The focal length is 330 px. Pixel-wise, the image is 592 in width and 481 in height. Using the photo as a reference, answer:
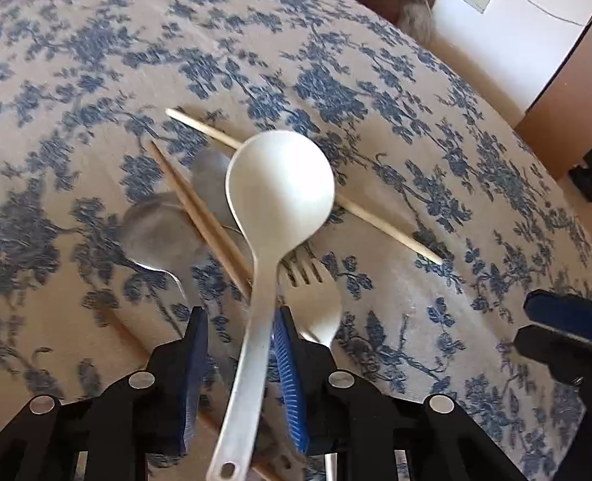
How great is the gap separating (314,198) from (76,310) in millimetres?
129

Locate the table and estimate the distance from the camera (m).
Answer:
(26, 136), 0.160 m

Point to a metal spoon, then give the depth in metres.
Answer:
[161,234], 0.156 metres

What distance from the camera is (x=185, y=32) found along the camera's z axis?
9.46 inches

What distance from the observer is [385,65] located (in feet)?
0.925

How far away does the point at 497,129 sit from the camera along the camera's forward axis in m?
0.290

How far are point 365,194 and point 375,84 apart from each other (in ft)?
0.407

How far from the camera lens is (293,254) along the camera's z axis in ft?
0.537

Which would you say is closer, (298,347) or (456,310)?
(298,347)

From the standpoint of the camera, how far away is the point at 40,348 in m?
0.115

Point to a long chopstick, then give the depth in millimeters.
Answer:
[384,223], 188 millimeters

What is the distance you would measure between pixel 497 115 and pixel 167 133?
0.340 m

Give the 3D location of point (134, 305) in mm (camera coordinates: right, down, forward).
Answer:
(-73, 30, 138)

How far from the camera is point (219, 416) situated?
127 mm

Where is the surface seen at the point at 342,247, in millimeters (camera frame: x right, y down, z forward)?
(25, 4, 179)

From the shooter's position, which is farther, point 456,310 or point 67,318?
point 456,310

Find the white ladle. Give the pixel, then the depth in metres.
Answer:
(275,201), 0.164 metres

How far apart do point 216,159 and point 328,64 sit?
14.7 centimetres

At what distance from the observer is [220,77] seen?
0.219 m

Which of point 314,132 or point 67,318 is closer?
point 67,318

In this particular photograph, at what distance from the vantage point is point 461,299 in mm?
183
